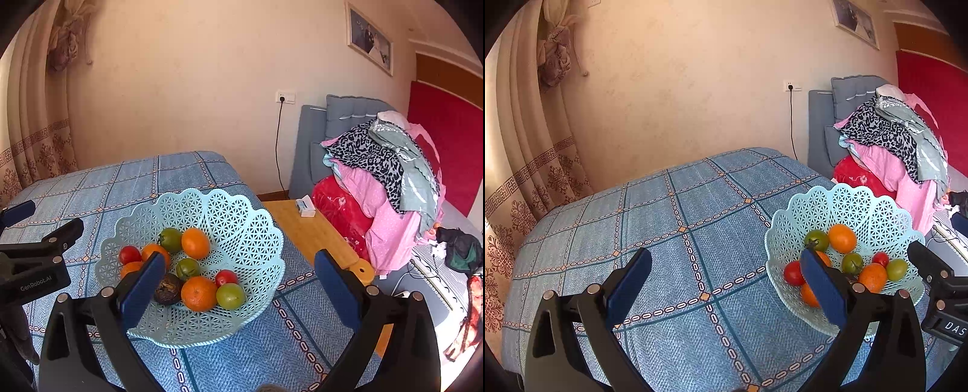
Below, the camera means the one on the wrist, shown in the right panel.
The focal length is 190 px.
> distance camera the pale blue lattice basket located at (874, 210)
about 20.8 centimeters
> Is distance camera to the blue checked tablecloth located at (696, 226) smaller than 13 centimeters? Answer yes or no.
no
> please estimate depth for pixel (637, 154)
about 101.8 centimeters
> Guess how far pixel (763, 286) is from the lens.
about 20.2 centimeters
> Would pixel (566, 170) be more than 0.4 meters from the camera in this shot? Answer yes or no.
yes
